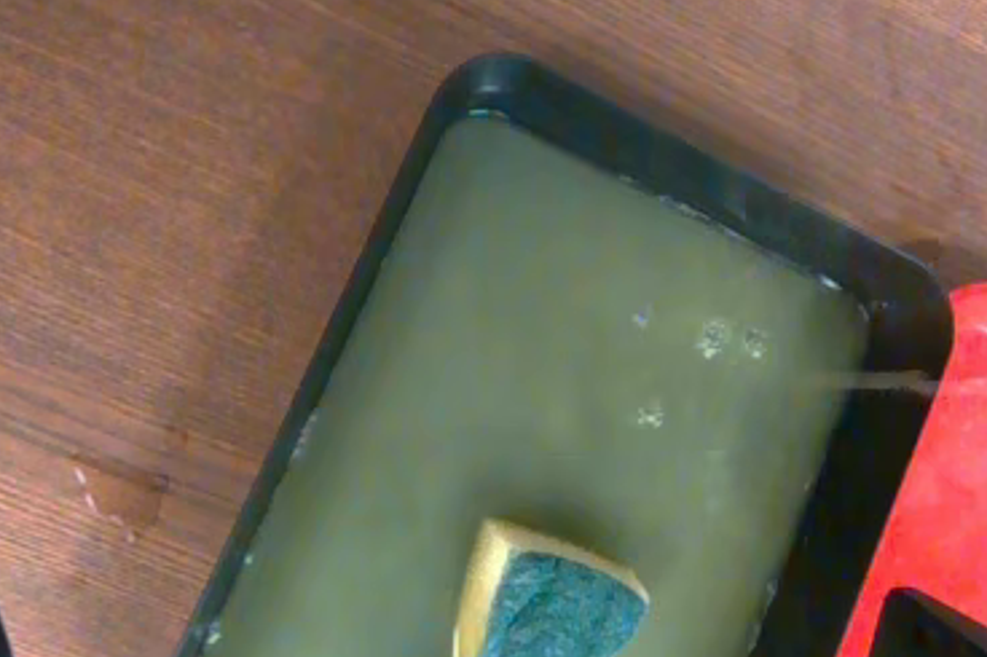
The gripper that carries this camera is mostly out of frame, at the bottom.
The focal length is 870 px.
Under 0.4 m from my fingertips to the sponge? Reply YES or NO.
YES.
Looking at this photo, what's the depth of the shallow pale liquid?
0.305 m.
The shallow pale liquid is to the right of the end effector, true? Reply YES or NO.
YES.
